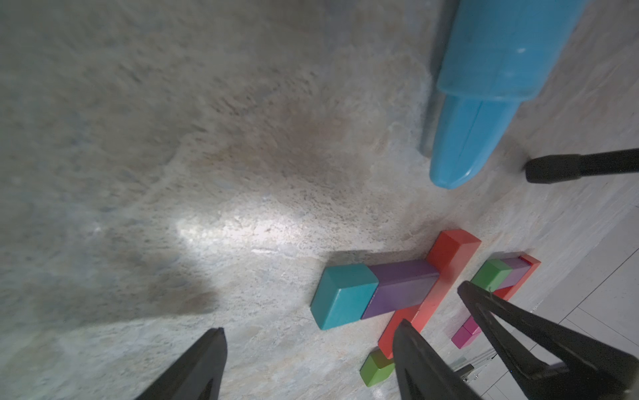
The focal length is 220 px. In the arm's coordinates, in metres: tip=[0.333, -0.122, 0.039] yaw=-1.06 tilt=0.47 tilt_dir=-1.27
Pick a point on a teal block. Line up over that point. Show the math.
Teal block: pixel (345, 294)
Going straight down, the gripper lands at: (289, 288)
Gap right in the picture: about 0.024 m
Gap up in the picture: about -0.002 m
Picture right, in the arm's axes = (cos(yaw), sin(yaw)) = (cos(-1.06), sin(-1.06)) = (0.489, -0.872)
Picture up, in the arm's axes = (-sin(yaw), cos(yaw)) = (0.872, 0.489)
Move = gap right * picture right + gap up * picture up = 0.024 * (0.489, -0.872) + (-0.002) * (0.872, 0.489) = (0.010, -0.022) m
New position = tip + move = (0.333, -0.122) + (0.010, -0.022) = (0.343, -0.144) m
Length of the move = sqrt(0.010^2 + (-0.022)^2) = 0.024 m
Lined up already (within 0.02 m)? 0.024 >= 0.02, so no
